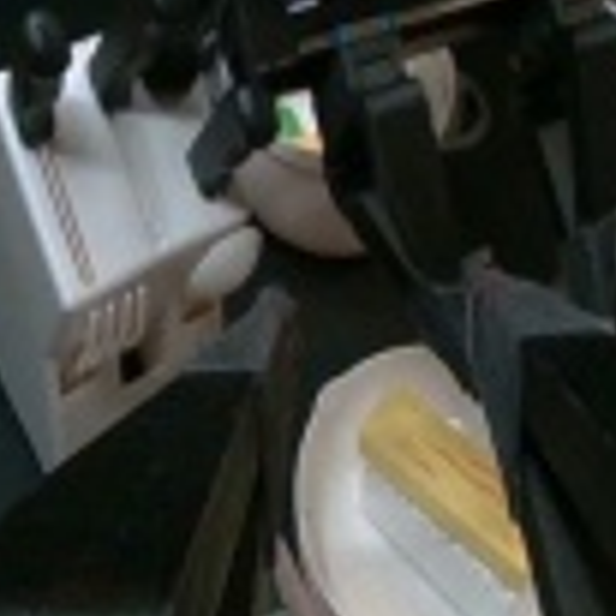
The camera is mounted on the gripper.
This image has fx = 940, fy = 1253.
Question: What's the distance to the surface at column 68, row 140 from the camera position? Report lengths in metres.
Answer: Maybe 0.321 metres.

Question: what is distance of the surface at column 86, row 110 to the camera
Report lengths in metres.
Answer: Roughly 0.327 metres from the viewpoint.

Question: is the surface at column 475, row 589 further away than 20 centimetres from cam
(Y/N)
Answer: Y

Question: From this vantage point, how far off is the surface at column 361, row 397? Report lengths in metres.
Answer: The camera is 0.384 metres from the surface at column 361, row 397.

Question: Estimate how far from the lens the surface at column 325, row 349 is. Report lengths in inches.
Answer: Around 16.5 inches.

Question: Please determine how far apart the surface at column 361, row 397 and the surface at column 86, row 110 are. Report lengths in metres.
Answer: Estimated: 0.138 metres.

